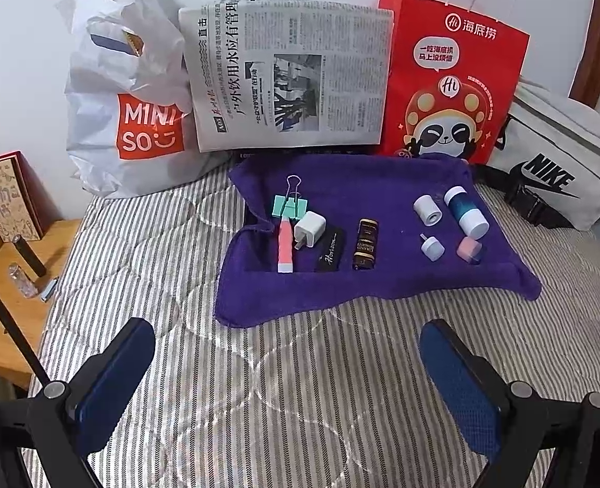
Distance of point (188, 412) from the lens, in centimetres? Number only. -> 24.5
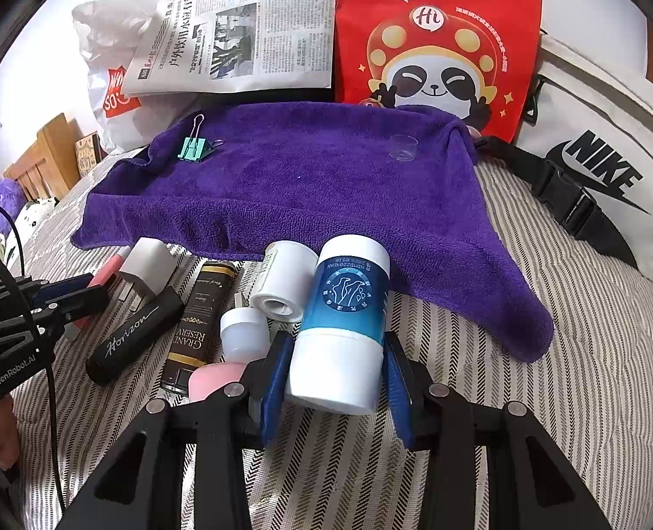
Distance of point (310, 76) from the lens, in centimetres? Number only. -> 24.9
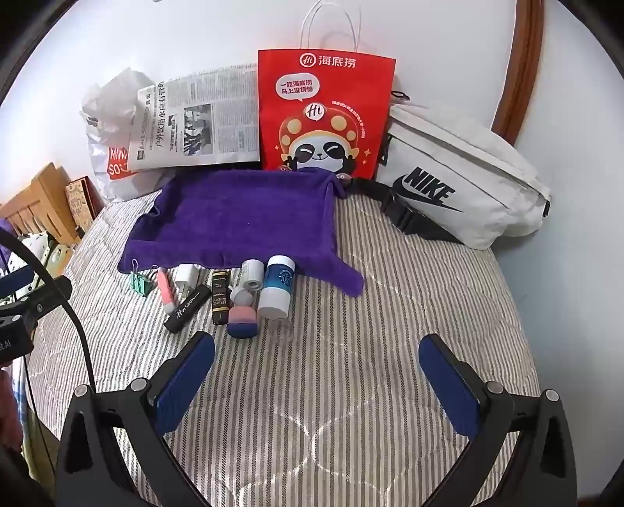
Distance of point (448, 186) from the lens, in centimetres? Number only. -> 34.5
